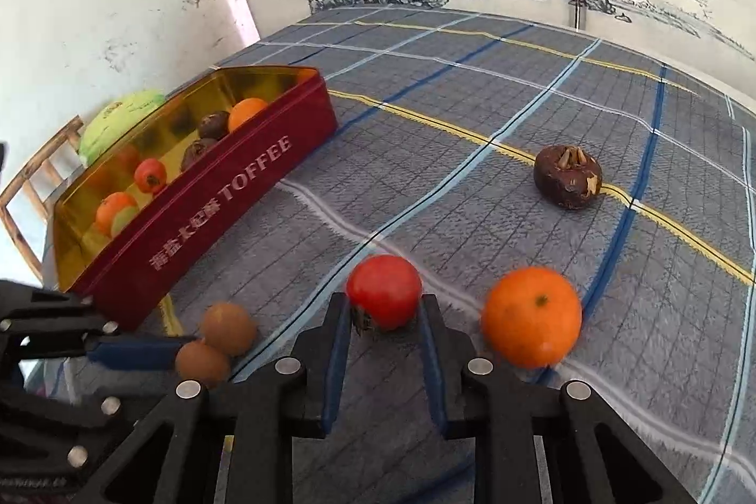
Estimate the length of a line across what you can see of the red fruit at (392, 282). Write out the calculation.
Actual span ≈ 2.7 cm
Edges: (365, 312), (410, 263)
Span in the image = √((410 − 365)² + (312 − 263)²) = 67 px
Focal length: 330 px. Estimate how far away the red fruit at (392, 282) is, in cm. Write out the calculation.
Distance = focal length × actual span ÷ span in the image = 330 × 2.7 ÷ 67 = 13.3 cm
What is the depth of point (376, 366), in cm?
12.5
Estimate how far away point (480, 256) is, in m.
0.153
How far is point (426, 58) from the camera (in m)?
0.334
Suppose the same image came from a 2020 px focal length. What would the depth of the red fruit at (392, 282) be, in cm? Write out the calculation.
Distance = focal length × actual span ÷ span in the image = 2020 × 2.7 ÷ 67 = 81.4 cm
